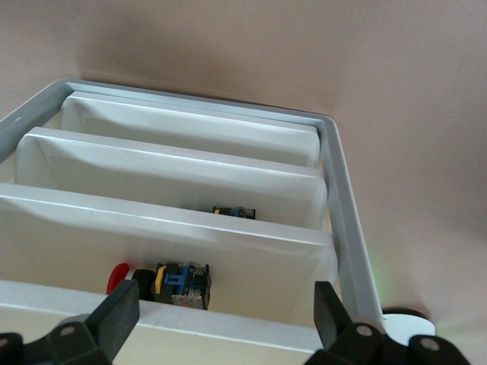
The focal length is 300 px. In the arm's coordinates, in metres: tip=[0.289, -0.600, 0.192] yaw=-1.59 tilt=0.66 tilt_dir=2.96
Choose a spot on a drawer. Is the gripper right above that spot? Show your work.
Drawer: pixel (191, 323)
Going straight down, the gripper lands at: (227, 297)
Gap right in the image ≈ -0.017 m
Gap up in the image ≈ -0.001 m
Image right, in the arm's axes = (cos(yaw), sin(yaw)) = (cos(-1.59), sin(-1.59)) = (-0.019, -1.000)
Image up, in the arm's axes = (-sin(yaw), cos(yaw)) = (1.000, -0.019)
Move = gap right × image right + gap up × image up = -0.017 × (-0.019, -1.000) + (-0.001) × (1.000, -0.019) = (-0.001, 0.017) m
New position = tip + move = (0.289, -0.600) + (-0.001, 0.017) = (0.288, -0.583) m
Length of the move = √((-0.001)² + 0.017²) = 0.017 m
Lined up (within 0.02 m)? 0.017 < 0.02, so yes
